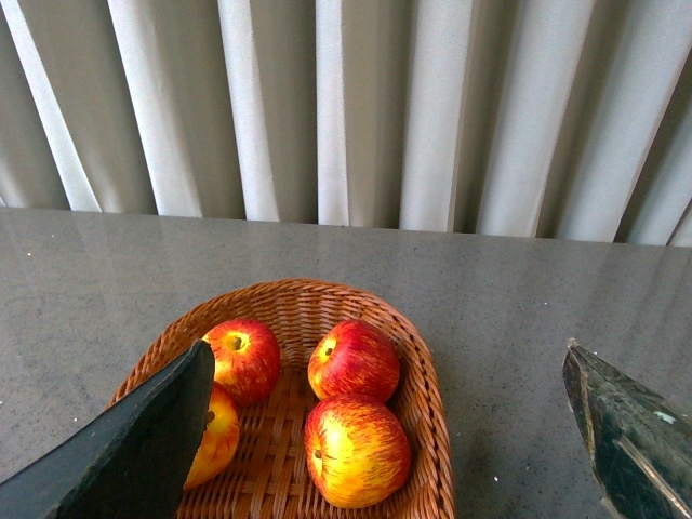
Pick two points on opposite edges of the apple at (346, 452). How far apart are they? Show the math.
Actual span ≈ 6.6 cm
Opposite edges: (308, 465), (403, 433)
Apparent span = √((403 − 308)² + (465 − 433)²) = 100 px
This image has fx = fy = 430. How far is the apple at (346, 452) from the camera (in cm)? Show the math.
Distance = focal length × actual span ÷ apparent span = 430 × 6.6 ÷ 100 = 28.4 cm
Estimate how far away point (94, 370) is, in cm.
43.0
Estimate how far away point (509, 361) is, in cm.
44.7
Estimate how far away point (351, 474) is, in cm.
26.3
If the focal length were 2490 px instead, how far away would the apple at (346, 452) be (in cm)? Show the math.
Distance = focal length × actual span ÷ apparent span = 2490 × 6.6 ÷ 100 = 164.3 cm
